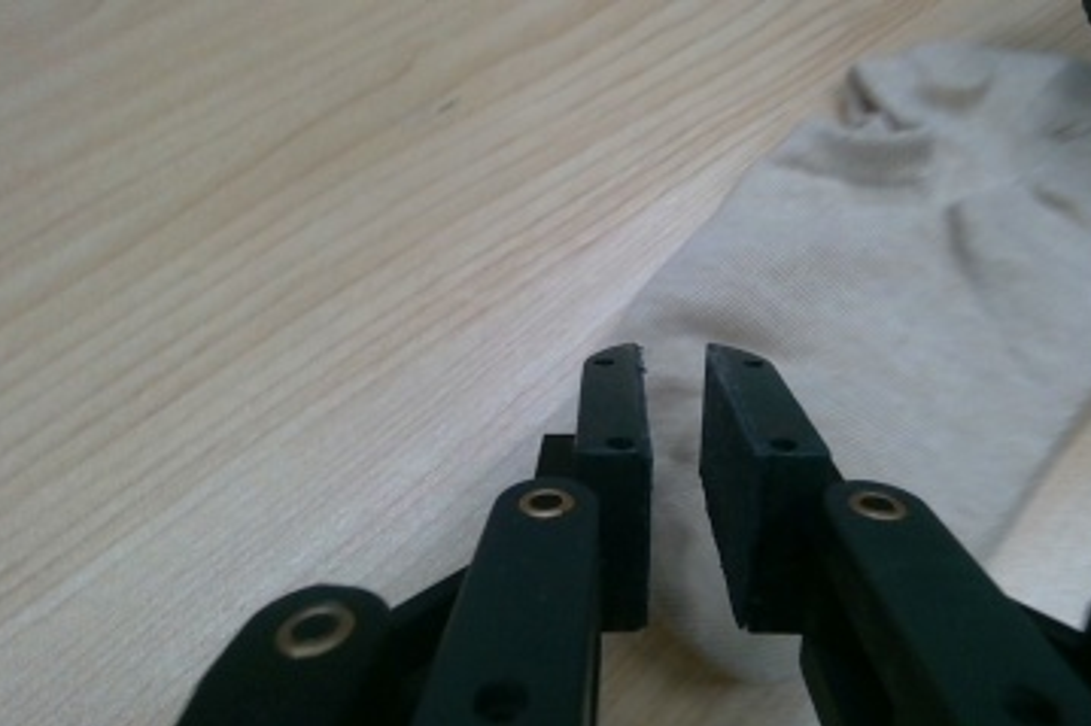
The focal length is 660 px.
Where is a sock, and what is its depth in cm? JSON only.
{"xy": [919, 259], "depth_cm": 14.9}
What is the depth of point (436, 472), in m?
0.128
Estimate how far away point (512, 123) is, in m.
0.174
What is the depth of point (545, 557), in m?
0.062
